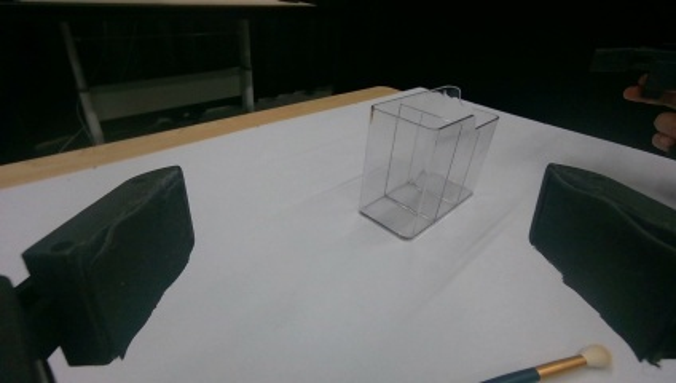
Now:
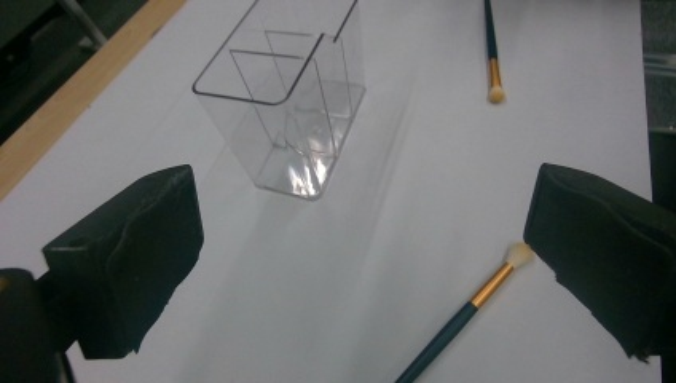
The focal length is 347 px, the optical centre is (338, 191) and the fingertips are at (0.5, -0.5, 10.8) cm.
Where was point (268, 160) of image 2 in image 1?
[377, 202]
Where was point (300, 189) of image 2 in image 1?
[395, 228]
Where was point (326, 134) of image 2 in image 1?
[432, 206]
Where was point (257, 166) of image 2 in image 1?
[366, 202]
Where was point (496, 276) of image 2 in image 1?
[566, 361]
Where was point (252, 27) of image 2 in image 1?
[418, 102]
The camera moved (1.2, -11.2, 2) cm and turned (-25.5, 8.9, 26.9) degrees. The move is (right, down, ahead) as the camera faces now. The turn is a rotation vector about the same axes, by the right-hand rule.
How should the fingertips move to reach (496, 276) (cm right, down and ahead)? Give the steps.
Match in image 1: (566, 361)
Lens distortion: small
Corrected for the turn = (566, 361) rotated by (25.5, -8.9, -26.9) degrees = (500, 101)
Disparity in y = 101 - 276 = -175 px
Pixels from centre = 101 - 191 = -90 px
Depth = (focal length * move down - pixels from centre * move ahead) / disparity = (347 * (-11.2) - (-90) * 2) / (-175) = (-3886.4 - (-180)) / (-175) = -3706.4 / (-175) = 21.2 cm
Right of the camera = (x - centre x) * depth / focal length = (496 - 338) * 21.2 / 347 = 9.7 cm
Down from the camera = (y - centre y) * depth / focal length = (276 - 191) * 21.2 / 347 = 5.2 cm
Offset = (right, down, depth) - fingertips = (9.7, 5.2, 21.2) - (0.5, -0.5, 10.8) = (9.2, 5.7, 10.4) cm
Would the fingertips close on that exact spot? no
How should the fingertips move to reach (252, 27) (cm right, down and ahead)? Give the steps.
Match in image 1: (418, 102)
Lens distortion: small
Corrected for the turn = (418, 102) rotated by (25.5, -8.9, -26.9) degrees = (274, -113)
Disparity in y = -113 - 27 = -140 px
Pixels from centre = -113 - 191 = -304 px
Depth = (focal length * move down - pixels from centre * move ahead) / disparity = (347 * (-11.2) - (-304) * 2) / (-140) = (-3886.4 - (-608)) / (-140) = -3278.4 / (-140) = 23.4 cm
Right of the camera = (x - centre x) * depth / focal length = (252 - 338) * 23.4 / 347 = -5.8 cm
Down from the camera = (y - centre y) * depth / focal length = (27 - 191) * 23.4 / 347 = -11.1 cm
Offset = (right, down, depth) - fingertips = (-5.8, -11.1, 23.4) - (0.5, -0.5, 10.8) = (-6.3, -10.6, 12.6) cm
Would the fingertips close on that exact spot? no
